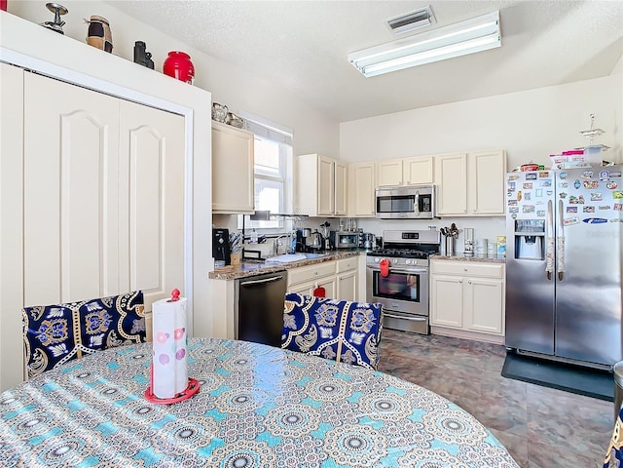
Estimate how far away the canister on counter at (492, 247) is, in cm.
413.7
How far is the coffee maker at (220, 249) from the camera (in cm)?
296.9
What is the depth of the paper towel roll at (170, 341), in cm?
100.9
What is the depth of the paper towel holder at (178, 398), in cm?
102.9
